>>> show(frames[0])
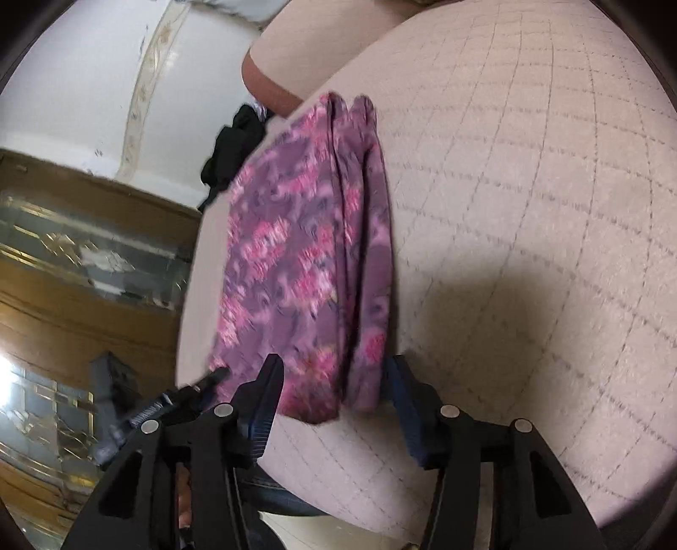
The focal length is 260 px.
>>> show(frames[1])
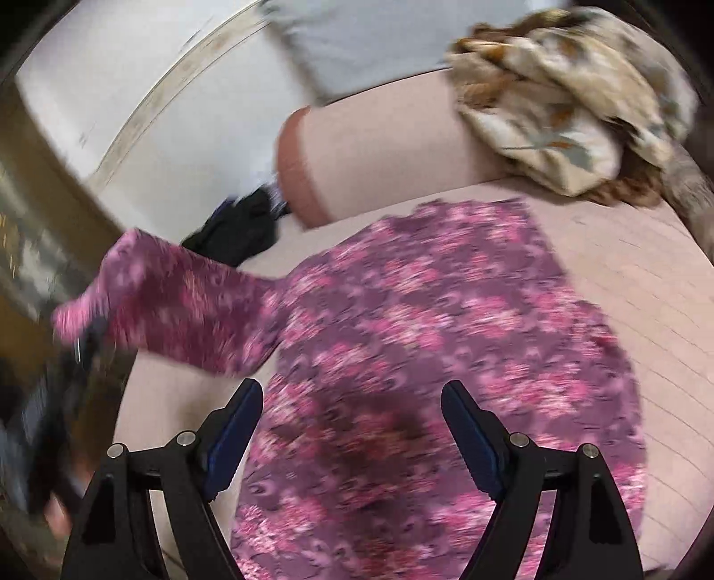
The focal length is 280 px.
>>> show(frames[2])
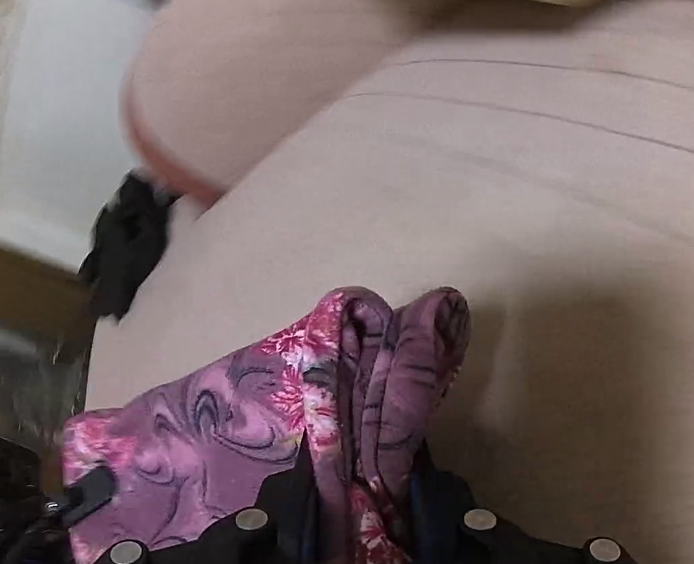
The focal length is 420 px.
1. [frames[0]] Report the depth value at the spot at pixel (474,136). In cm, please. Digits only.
12.3
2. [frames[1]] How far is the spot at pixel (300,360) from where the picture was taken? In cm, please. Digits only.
31.0
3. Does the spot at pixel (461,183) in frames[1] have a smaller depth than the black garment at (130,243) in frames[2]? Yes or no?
Yes
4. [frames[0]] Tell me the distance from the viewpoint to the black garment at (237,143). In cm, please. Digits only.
54.8
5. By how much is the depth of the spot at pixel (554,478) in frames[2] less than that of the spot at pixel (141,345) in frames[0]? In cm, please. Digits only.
84.4
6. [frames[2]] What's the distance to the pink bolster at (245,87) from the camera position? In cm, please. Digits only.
37.1
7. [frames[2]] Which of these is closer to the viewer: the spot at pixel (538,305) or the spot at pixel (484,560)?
spot at pixel (484,560)
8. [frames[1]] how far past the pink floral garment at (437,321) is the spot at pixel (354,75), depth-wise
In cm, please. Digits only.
16.1
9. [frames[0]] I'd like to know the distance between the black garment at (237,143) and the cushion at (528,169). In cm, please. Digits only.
64.3
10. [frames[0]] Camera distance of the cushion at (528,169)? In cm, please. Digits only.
9.3
